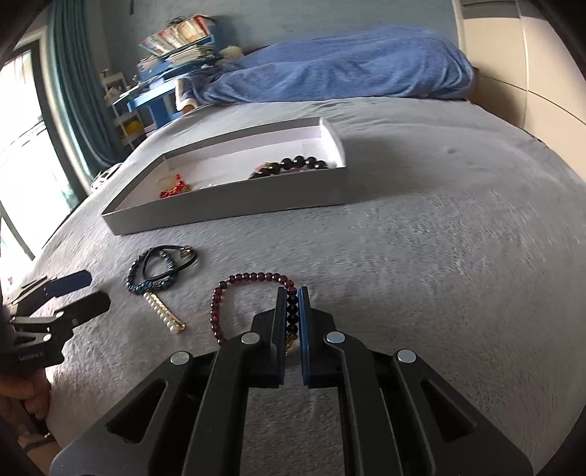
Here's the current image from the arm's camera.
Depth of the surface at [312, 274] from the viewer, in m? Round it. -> It's roughly 0.15 m from the lens.
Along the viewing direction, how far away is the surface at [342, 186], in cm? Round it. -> Maybe 18 cm.
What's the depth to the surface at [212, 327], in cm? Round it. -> I'd estimate 12 cm.
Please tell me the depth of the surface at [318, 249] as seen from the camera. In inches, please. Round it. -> That's 6 in.
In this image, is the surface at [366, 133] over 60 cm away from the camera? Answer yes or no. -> no
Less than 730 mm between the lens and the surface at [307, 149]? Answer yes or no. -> yes
